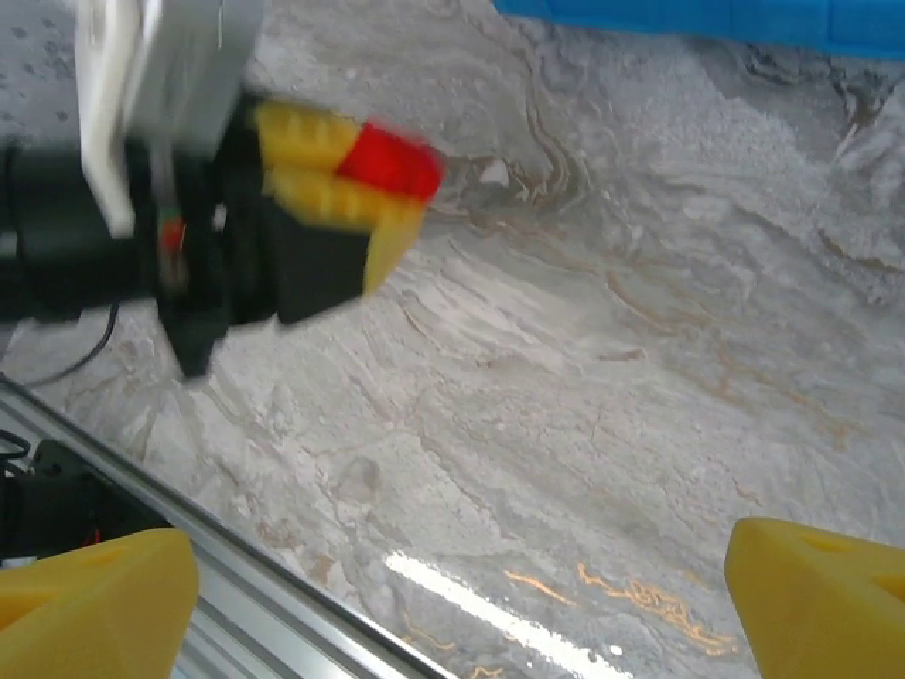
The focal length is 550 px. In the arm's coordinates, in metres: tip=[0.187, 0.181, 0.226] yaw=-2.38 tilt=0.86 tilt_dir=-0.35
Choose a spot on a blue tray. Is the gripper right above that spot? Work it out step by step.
Blue tray: at (843, 27)
Going straight down, the gripper lands at: (655, 524)
Gap right in the picture ≈ 0.115 m
Gap up in the picture ≈ 0.216 m
Picture right, in the arm's axes = (cos(yaw), sin(yaw)) = (cos(-2.38), sin(-2.38)) = (-0.724, -0.690)
Picture up, in the arm's axes = (-sin(yaw), cos(yaw)) = (0.690, -0.724)
Move = gap right · picture right + gap up · picture up = 0.115 · (-0.724, -0.690) + 0.216 · (0.690, -0.724) = (0.066, -0.236) m
New position = tip + move = (0.187, 0.181) + (0.066, -0.236) = (0.253, -0.055) m
Distance to move = √(0.066² + (-0.236)²) = 0.245 m
Lined up (within 0.02 m)? 0.245 ≥ 0.02, so no
